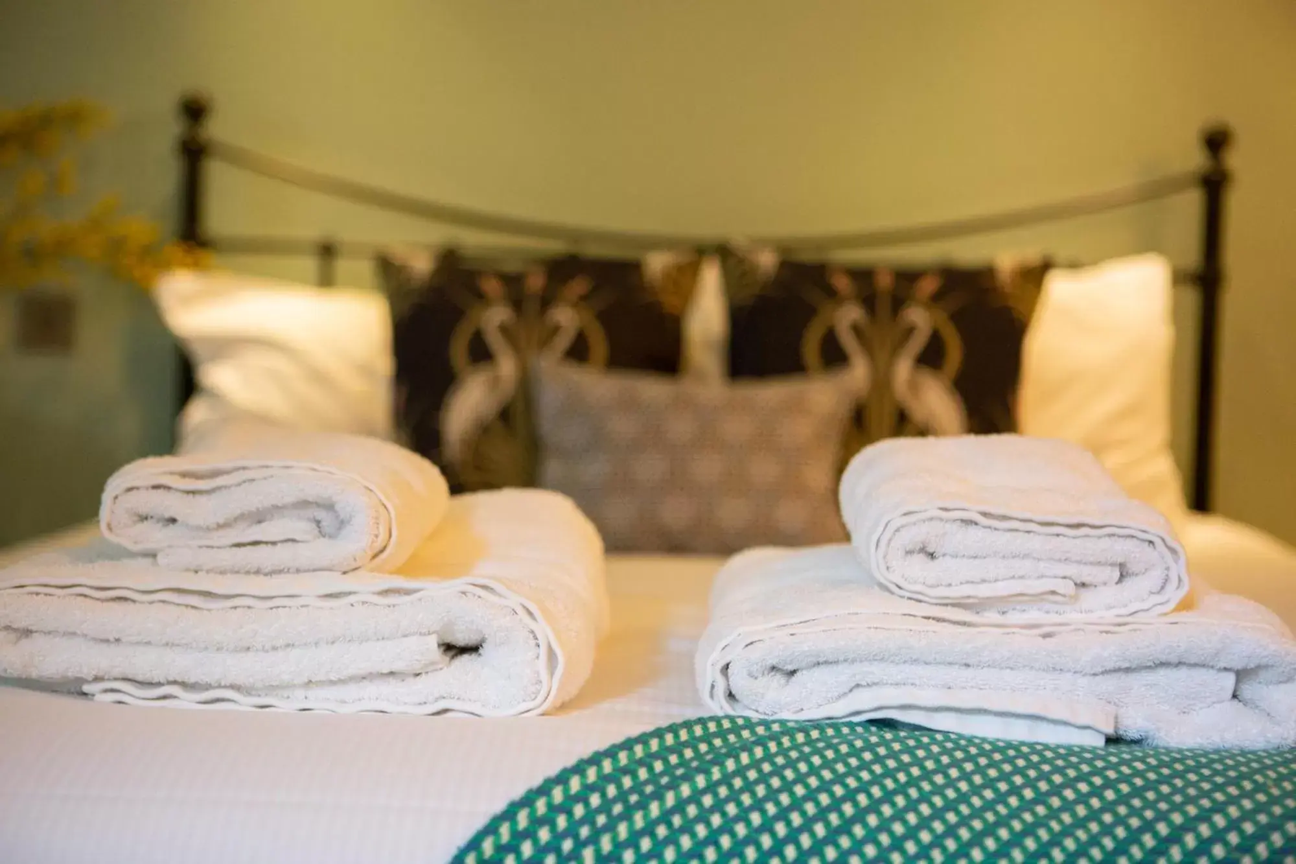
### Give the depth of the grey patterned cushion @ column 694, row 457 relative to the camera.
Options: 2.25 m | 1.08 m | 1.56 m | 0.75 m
2.25 m

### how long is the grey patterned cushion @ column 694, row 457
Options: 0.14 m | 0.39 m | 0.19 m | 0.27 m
0.39 m

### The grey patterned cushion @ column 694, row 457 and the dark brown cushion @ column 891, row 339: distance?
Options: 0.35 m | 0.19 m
0.35 m

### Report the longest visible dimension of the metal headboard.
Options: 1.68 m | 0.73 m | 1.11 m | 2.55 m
1.68 m

